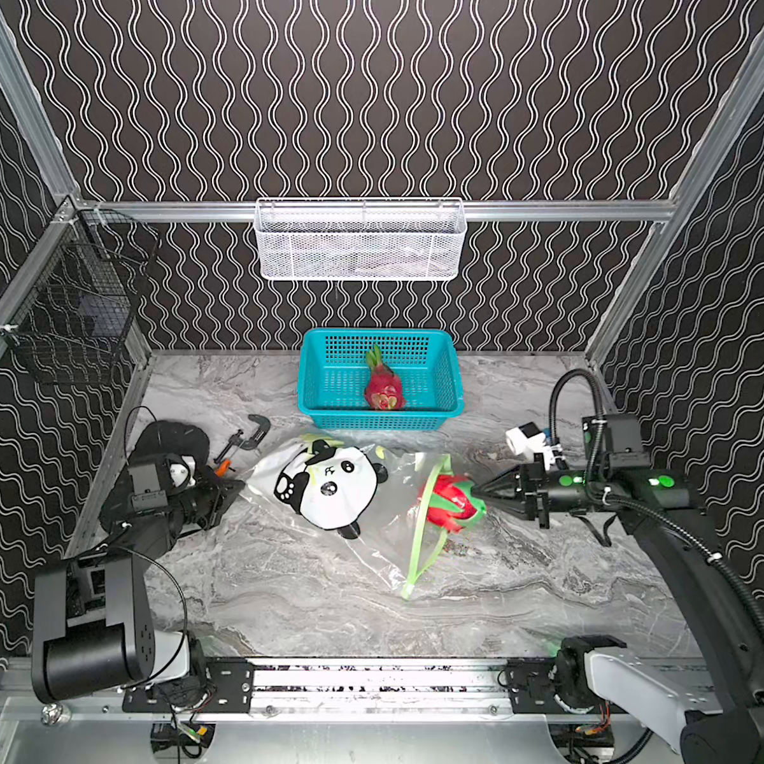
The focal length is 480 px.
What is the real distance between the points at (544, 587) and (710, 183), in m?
0.812
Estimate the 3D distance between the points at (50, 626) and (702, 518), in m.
0.658
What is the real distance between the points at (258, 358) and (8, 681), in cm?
79.3
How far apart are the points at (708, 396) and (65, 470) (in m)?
1.226
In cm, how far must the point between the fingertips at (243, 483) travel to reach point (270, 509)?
7.3
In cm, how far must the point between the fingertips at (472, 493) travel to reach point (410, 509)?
10.6
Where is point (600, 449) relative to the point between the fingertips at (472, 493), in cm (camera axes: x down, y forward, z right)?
-7.1, -8.0, 14.2
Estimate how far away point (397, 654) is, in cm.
79.8
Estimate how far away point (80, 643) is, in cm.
43.8
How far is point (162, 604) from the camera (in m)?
0.847
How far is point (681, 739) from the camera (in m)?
0.460
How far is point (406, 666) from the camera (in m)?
0.793
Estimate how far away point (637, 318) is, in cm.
110.5
